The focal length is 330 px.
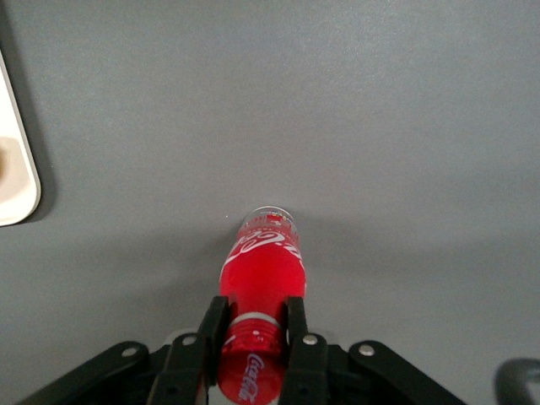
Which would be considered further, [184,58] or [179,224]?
[179,224]

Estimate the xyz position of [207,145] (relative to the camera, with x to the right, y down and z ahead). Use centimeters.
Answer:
(-5.6, -4.9, 27.6)

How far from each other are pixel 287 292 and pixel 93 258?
0.222 meters

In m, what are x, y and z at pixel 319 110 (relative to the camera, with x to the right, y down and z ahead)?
(0.038, -0.078, 0.271)

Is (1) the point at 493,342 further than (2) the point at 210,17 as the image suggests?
Yes

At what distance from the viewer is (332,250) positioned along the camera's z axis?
0.968ft

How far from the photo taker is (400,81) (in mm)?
268

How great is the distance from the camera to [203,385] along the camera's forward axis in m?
0.101

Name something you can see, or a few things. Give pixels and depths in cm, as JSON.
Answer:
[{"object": "bottle", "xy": [262, 268], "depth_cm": 16.1}]

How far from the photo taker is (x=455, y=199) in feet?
0.943

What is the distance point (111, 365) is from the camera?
0.097 metres

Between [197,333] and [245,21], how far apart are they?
23.8 cm

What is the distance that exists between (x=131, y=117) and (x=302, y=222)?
171mm

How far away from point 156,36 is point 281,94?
0.110m

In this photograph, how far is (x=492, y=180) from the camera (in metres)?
0.284

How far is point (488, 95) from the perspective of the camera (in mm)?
270

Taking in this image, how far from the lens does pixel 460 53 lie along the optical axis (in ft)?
0.865

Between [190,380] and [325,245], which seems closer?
[190,380]
